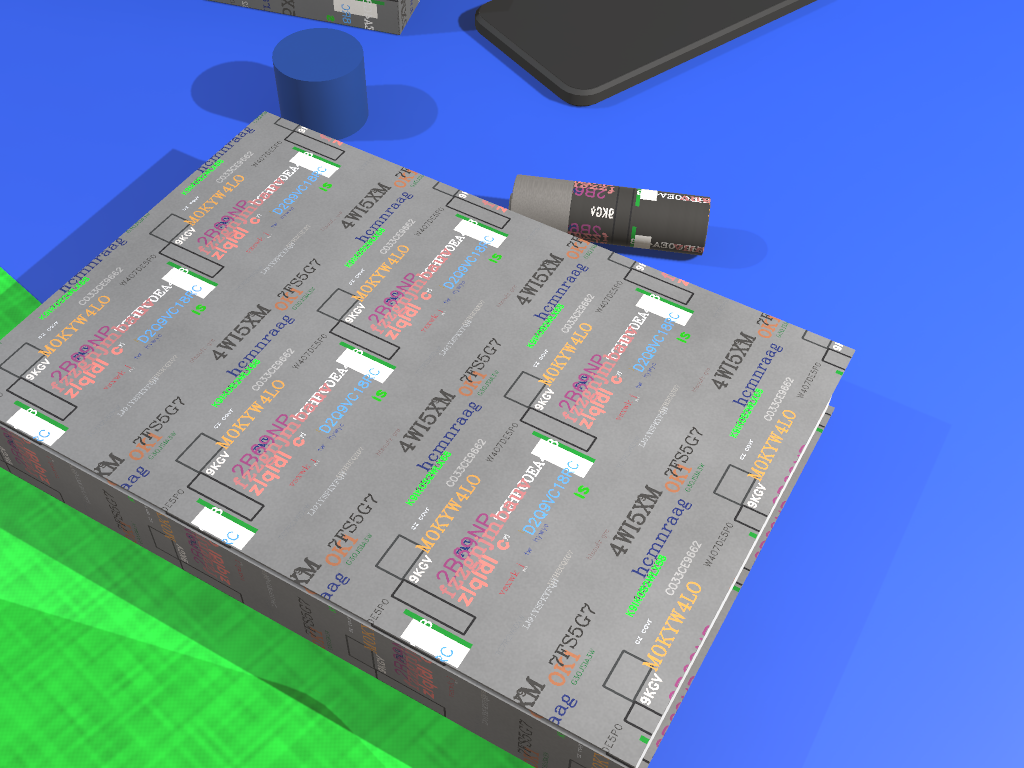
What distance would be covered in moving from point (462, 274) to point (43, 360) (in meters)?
0.130

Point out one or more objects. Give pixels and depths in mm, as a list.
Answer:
- cylinder (322, 81): 458 mm

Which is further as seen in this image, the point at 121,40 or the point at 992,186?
the point at 121,40

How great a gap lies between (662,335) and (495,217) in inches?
2.90

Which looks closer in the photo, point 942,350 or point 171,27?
point 942,350

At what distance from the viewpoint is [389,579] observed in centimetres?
31.8

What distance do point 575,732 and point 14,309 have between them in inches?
9.77

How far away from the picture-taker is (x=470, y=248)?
1.308 feet

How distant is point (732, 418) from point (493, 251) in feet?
0.321

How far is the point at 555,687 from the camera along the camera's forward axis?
30.0cm

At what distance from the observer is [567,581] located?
319 mm

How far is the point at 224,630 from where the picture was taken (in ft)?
1.117

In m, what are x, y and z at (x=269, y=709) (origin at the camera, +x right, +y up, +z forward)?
(-0.065, -0.087, 0.326)

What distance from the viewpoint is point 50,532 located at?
360 millimetres

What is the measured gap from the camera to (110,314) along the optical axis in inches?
14.83

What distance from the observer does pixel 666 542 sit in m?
0.328

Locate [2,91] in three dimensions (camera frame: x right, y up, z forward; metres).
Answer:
(-0.207, 0.119, 0.496)
